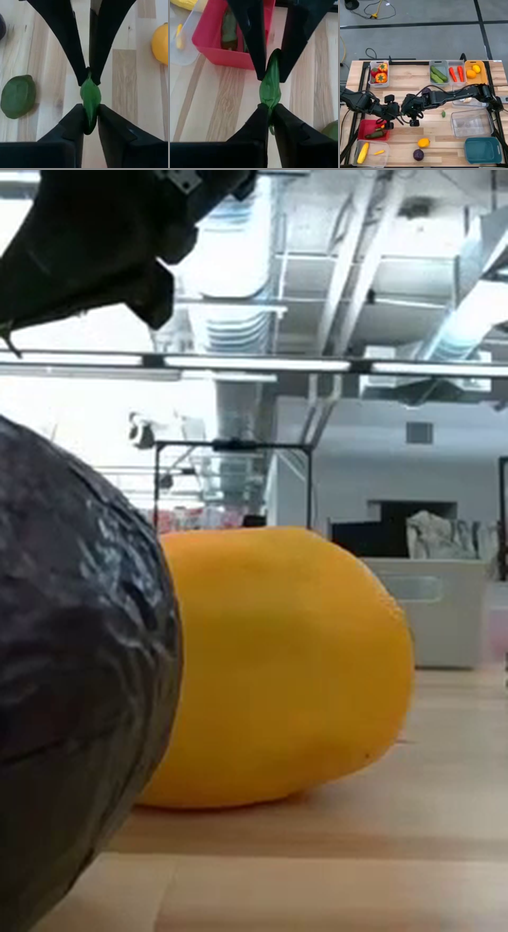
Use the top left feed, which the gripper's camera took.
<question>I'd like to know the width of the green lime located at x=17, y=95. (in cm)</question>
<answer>5.4 cm.</answer>
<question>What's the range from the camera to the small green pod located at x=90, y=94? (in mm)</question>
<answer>100 mm.</answer>
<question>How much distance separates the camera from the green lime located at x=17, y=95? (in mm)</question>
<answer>242 mm.</answer>
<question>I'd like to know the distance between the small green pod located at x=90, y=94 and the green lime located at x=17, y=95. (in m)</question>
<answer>0.176 m.</answer>
